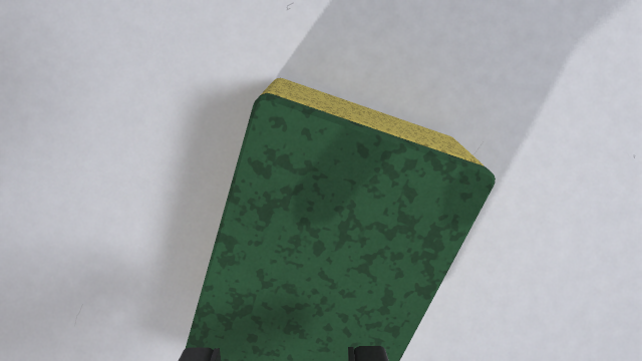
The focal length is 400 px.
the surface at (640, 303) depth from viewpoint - 17.5 cm.
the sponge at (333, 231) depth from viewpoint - 12.0 cm.
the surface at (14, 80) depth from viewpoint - 14.4 cm.
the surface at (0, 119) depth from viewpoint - 14.9 cm.
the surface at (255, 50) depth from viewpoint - 13.9 cm.
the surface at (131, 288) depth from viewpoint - 17.6 cm.
